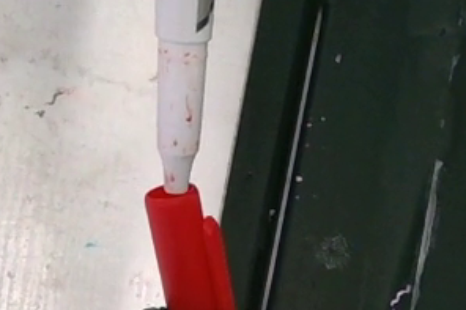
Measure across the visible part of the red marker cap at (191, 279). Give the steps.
Real size ≈ 1.3 cm
Edge pixels: (162, 286), (226, 272)
Size in the image = sqrt((226 - 162)^2 + (286 - 272)^2) = 66 px
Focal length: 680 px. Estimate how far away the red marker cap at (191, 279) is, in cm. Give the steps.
Distance = focal length * real size / size in the image = 680 * 1.3 / 66 = 13.4 cm
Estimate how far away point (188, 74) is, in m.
0.12
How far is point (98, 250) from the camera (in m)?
0.28
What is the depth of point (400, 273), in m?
0.30
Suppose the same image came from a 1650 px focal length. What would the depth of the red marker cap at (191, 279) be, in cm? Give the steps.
Distance = focal length * real size / size in the image = 1650 * 1.3 / 66 = 32.5 cm
